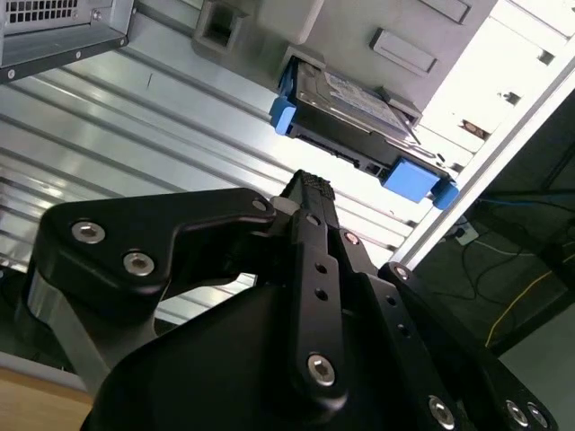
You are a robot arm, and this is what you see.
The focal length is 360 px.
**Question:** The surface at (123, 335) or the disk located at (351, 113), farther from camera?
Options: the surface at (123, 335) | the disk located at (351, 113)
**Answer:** the disk located at (351, 113)

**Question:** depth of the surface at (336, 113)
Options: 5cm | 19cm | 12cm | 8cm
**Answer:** 19cm

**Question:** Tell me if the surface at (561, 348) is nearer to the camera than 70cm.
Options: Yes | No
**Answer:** No

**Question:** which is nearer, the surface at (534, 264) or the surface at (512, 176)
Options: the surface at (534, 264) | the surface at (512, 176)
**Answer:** the surface at (512, 176)

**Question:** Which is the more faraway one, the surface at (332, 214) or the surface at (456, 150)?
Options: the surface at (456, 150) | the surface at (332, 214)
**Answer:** the surface at (456, 150)

